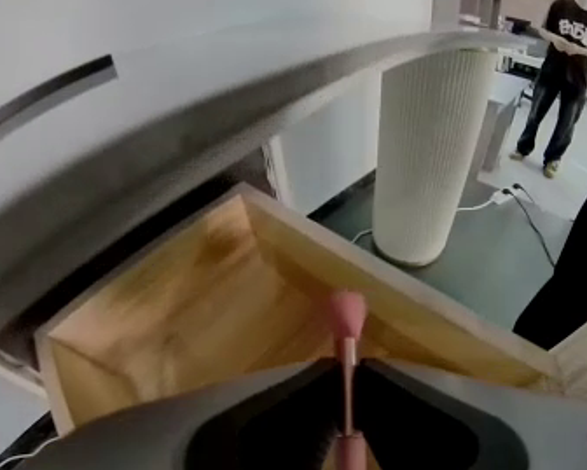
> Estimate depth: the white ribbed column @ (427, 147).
Approximately 22.6in.
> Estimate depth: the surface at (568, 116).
Approximately 48.2in.
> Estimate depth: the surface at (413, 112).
Approximately 21.3in.
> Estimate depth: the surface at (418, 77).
Approximately 18.8in.
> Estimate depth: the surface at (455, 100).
Approximately 18.3in.
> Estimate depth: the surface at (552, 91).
Approximately 50.7in.
